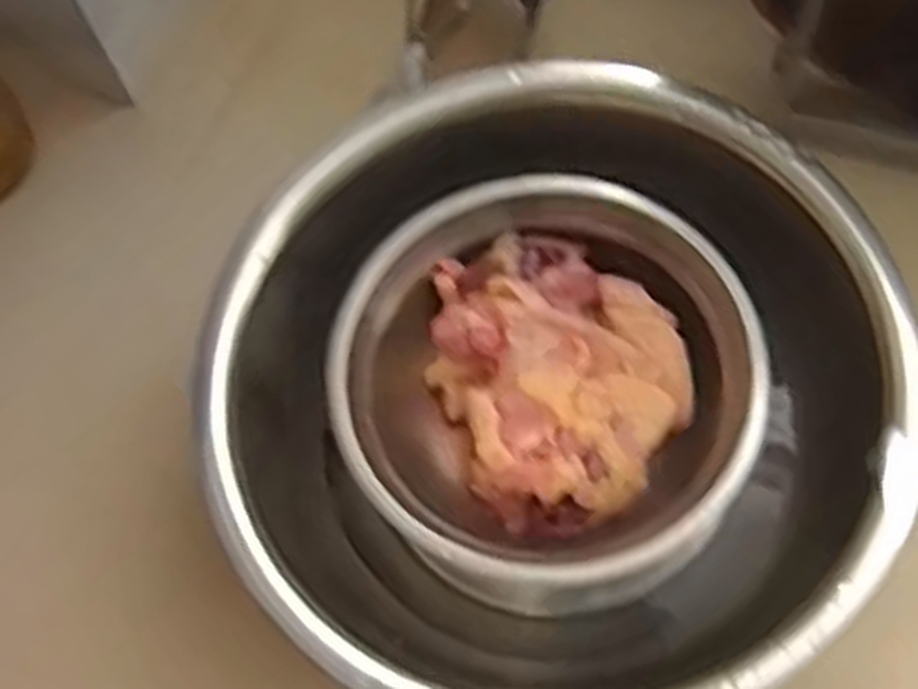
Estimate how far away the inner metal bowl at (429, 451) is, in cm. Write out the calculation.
Edges: (325, 389), (771, 389)
Real size ≈ 22.5 cm
Size in pixels = 771 − 325 = 446 px
Focal length ≈ 1150 px
Depth = focal length × real size / size in pixels = 1150 × 22.5 / 446 = 58.0 cm
